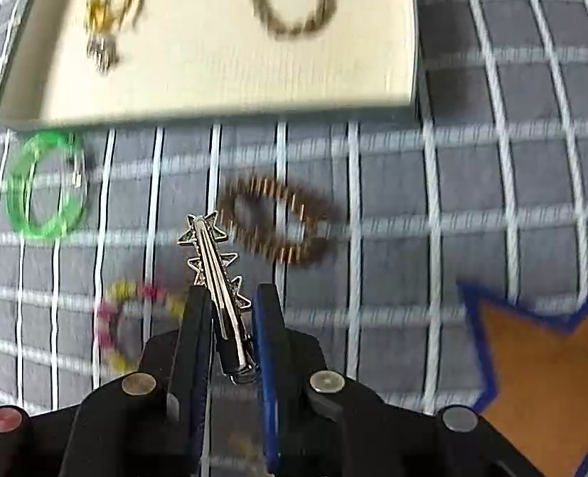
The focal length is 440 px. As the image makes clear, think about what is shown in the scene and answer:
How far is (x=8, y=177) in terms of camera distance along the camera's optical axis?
29.0 centimetres

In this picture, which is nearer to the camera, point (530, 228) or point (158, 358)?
point (158, 358)

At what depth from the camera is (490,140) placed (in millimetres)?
201

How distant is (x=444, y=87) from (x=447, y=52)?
0.070ft

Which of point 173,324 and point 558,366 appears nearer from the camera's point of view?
point 558,366

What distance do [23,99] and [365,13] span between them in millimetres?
258

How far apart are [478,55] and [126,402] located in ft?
0.741

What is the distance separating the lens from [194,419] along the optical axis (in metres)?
0.074

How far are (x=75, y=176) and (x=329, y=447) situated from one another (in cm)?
26.3

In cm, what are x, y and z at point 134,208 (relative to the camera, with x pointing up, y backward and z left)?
(1.7, -25.3, 9.7)

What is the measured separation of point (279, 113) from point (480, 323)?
141 mm

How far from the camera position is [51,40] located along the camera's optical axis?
0.291 meters

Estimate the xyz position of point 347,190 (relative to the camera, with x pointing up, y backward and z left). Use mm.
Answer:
(24, -219, -27)

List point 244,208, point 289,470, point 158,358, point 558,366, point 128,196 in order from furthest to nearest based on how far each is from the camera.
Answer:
point 128,196
point 244,208
point 558,366
point 158,358
point 289,470

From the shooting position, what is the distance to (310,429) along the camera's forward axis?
7.4cm

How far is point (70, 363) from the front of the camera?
254 millimetres

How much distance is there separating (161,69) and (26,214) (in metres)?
0.147

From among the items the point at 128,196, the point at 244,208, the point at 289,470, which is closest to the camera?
the point at 289,470

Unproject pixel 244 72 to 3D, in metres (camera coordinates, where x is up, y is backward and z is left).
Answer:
(0.096, -0.239, 0.027)

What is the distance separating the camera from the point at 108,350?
24.2cm

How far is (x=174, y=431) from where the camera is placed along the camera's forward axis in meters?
0.070

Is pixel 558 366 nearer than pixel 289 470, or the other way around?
pixel 289 470

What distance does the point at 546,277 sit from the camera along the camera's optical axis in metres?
0.188
